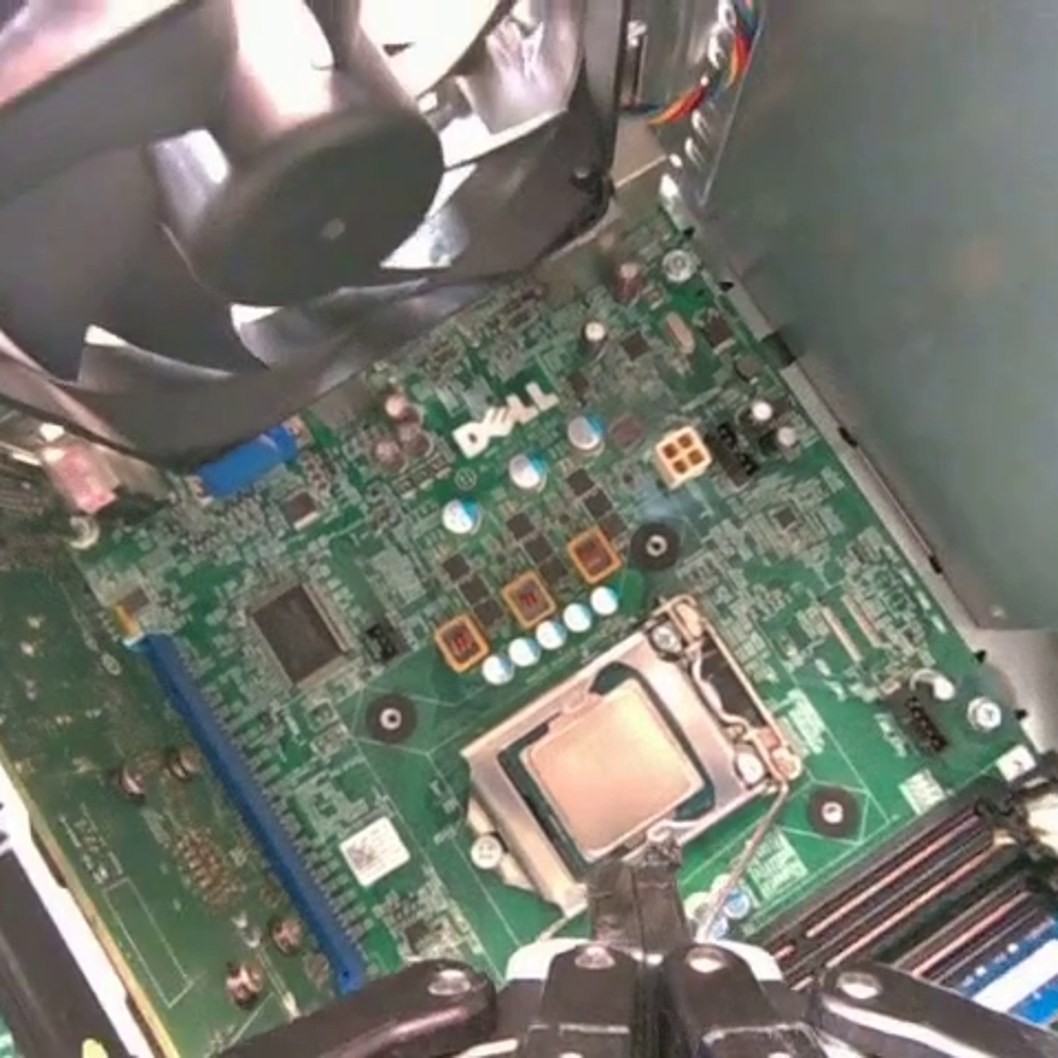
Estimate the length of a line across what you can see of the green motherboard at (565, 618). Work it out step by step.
Actual span ≈ 18.7 cm
Edge pixels: (25, 793), (877, 518)
Span in pixels = √((877 − 25)² + (793 − 518)²) = 895 px
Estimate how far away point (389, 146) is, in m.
0.113
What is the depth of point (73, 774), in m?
0.148
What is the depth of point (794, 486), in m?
0.217
